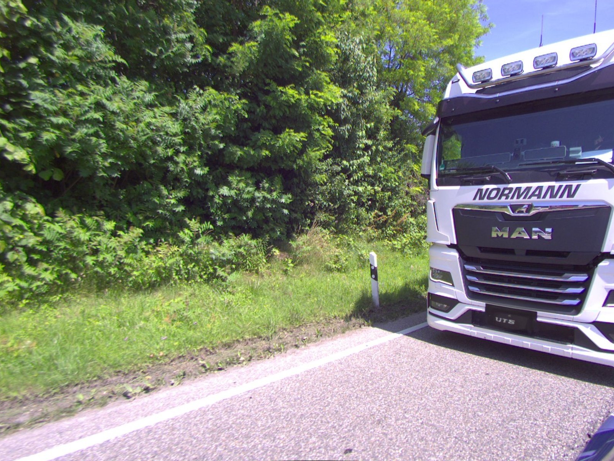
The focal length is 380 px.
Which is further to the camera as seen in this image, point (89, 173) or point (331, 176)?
point (331, 176)

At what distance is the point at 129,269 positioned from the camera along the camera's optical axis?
21.3 ft

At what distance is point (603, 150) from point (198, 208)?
7.08 meters

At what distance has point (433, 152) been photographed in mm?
5452

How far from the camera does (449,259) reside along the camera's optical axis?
16.2 ft

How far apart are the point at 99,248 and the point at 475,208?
556 cm

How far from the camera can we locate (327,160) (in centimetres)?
1004

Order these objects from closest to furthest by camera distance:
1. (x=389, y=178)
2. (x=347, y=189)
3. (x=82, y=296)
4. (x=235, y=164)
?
(x=82, y=296)
(x=235, y=164)
(x=347, y=189)
(x=389, y=178)

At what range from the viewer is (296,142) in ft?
26.0

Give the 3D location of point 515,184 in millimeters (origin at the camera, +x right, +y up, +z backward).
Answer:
(2389, 508, -4306)

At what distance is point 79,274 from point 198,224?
9.04 ft

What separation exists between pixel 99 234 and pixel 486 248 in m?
5.82

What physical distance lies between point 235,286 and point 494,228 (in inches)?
177

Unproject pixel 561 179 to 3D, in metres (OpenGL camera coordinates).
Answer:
(2.67, 0.51, -3.93)

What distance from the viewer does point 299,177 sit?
9.79 metres

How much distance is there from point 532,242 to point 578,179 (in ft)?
2.51

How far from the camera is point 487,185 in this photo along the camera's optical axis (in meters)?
4.55

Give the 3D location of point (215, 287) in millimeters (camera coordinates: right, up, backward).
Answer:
(-1685, -1016, -7111)

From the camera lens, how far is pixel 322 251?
993 cm

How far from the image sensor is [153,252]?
7.20 meters

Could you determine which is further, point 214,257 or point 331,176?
point 331,176

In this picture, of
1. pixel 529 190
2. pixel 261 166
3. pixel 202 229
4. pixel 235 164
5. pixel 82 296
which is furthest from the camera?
pixel 261 166

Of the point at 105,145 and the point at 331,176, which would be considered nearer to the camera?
the point at 105,145
